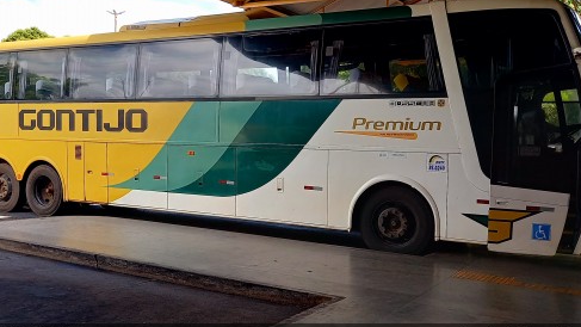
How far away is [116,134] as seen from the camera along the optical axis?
31.5ft

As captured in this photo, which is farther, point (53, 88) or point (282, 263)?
point (53, 88)

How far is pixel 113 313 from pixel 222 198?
368cm

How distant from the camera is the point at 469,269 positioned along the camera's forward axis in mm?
6675

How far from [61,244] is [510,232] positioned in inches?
233

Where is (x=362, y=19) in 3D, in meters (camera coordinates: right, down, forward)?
(1.02, -2.04, 7.56)

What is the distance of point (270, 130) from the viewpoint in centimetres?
814

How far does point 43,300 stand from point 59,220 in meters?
4.30

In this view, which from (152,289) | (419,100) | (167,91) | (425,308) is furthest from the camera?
(167,91)

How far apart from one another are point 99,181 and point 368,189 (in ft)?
17.0

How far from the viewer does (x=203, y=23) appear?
9.07 m

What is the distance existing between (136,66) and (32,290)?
473cm

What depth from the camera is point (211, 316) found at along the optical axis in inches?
202

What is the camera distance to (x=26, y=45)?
1066 centimetres

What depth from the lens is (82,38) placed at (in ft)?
32.9

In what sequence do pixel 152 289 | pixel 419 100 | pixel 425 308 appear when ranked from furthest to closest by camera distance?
pixel 419 100 > pixel 152 289 > pixel 425 308

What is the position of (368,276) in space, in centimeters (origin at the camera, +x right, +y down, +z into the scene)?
(88, 127, 612)

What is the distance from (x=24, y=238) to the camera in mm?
7777

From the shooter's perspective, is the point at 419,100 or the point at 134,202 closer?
the point at 419,100

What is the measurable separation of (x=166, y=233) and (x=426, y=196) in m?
4.14

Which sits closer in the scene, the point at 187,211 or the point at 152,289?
the point at 152,289

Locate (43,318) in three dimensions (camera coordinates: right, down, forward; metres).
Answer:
(-2.28, 1.42, 4.97)

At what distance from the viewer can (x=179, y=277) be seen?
619 cm
